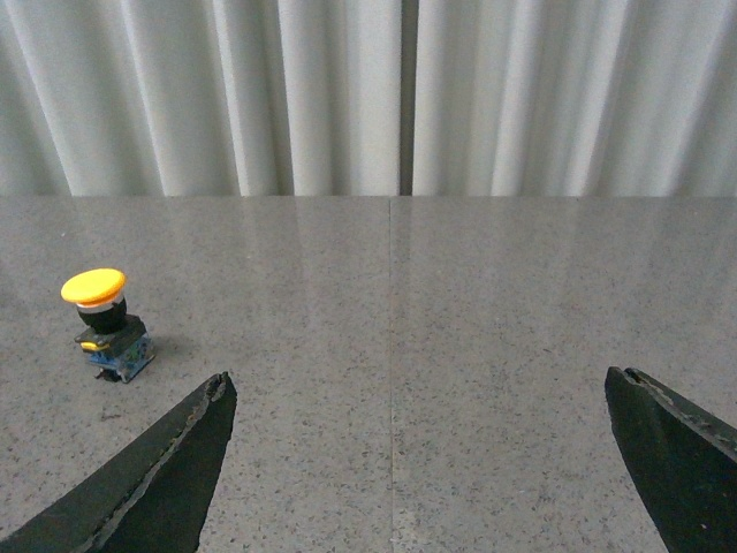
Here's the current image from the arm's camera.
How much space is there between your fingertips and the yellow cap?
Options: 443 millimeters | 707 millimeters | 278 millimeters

278 millimeters

